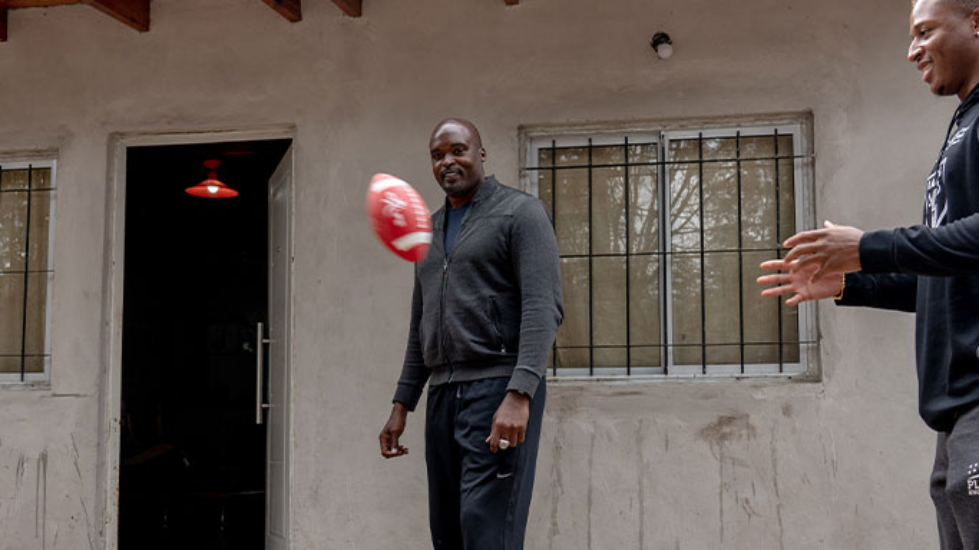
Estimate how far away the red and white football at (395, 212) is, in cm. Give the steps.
Endpoints: (376, 174), (420, 261)
True span ≈ 37.3 cm
Span in pixels = √((420 − 376)² + (261 − 174)²) = 97 px
Focal length ≈ 1070 px
Depth = focal length × true span / span in pixels = 1070 × 37.3 / 97 = 411.5 cm
